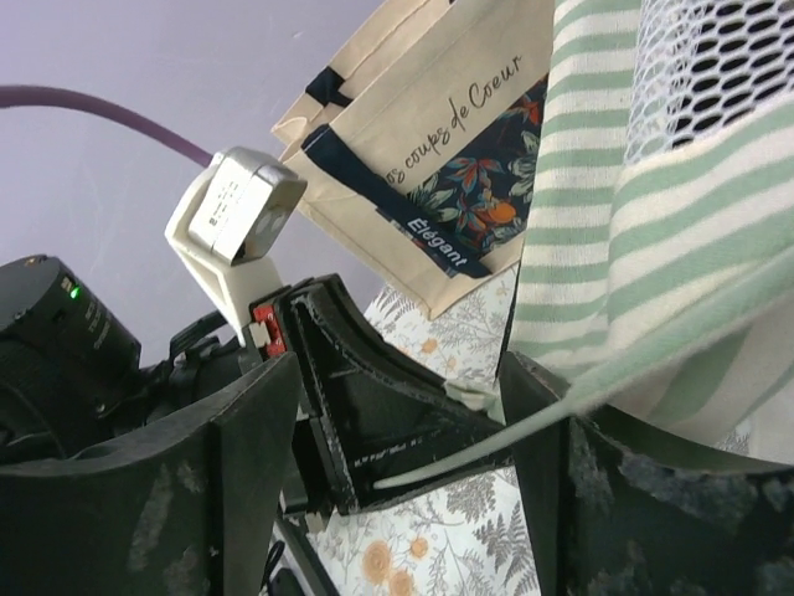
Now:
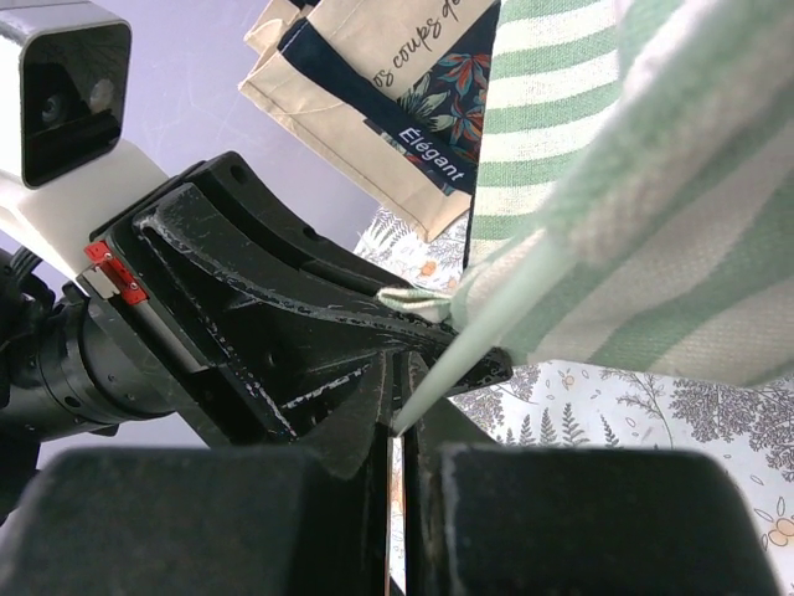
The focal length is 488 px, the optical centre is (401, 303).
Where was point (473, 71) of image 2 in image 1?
[478, 173]
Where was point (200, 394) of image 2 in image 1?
moved
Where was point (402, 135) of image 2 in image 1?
[410, 225]
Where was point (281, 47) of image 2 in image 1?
[304, 147]
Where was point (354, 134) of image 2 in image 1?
[365, 221]
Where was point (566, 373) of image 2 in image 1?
hidden
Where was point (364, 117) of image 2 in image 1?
[375, 206]
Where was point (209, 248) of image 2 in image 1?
moved
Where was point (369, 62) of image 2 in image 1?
[382, 162]
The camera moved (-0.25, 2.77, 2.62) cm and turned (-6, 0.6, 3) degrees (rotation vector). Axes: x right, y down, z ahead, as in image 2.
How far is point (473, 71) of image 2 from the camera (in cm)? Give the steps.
Match in image 1: (478, 173)
Lens distortion: small
Without the rotation = (478, 173) rotated by (6, -0.6, -3) degrees = (467, 113)
Shift in y = 113 - 71 = 42 px
Pixels from centre = 113 - 303 = -190 px
Depth = (focal length * move down - pixels from centre * move ahead) / shift = (488 * 2.77 - (-190) * 2.62) / 42 = (1351.76 - (-497.8)) / 42 = 1849.56 / 42 = 44.0 cm
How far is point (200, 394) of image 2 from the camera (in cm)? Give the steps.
Match in image 1: it moved, so can't triangulate
Depth ≈ 15.4 cm
